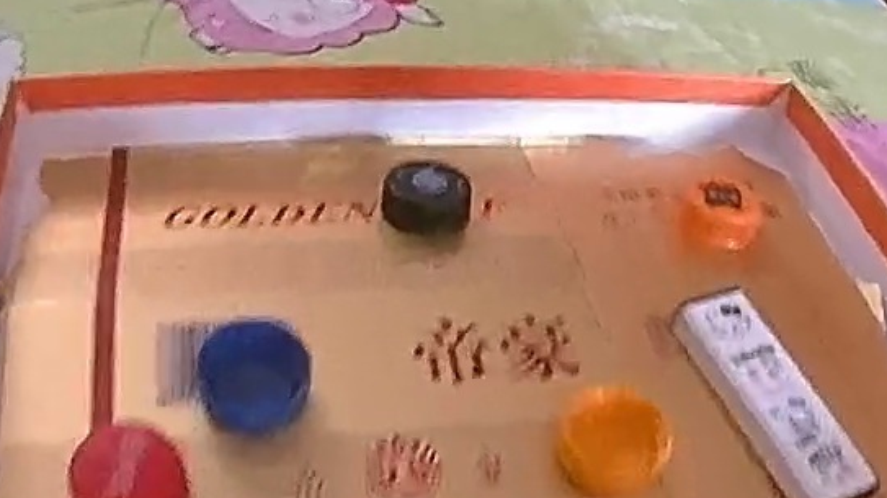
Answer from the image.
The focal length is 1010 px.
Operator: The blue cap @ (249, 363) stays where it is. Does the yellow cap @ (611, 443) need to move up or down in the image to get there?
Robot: Up.
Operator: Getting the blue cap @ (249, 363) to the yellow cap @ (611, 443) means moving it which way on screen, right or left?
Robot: Right.
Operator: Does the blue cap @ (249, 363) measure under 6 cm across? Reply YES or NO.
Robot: YES.
